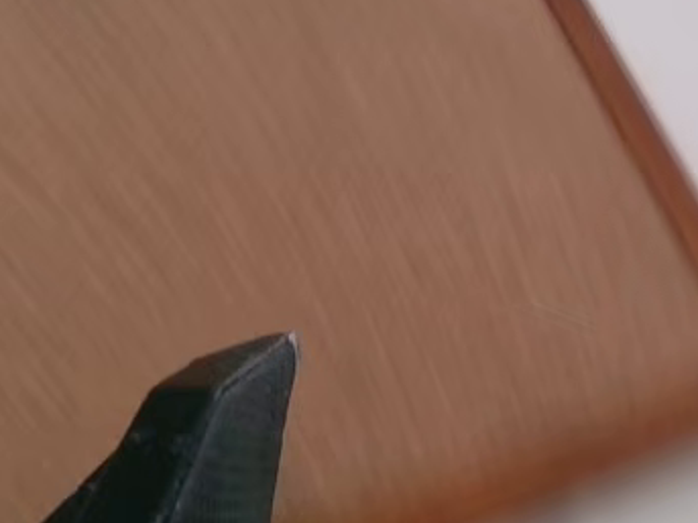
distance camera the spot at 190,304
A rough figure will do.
Roughly 184 mm.
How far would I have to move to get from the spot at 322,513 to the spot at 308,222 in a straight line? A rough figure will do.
Roughly 72 mm.
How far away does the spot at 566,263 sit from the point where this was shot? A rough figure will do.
Roughly 221 mm.
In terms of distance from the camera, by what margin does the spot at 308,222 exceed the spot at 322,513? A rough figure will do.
Roughly 36 mm.
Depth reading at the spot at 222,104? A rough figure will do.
Roughly 212 mm.
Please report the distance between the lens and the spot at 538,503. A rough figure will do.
Roughly 193 mm.
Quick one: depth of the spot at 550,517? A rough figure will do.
Roughly 192 mm.
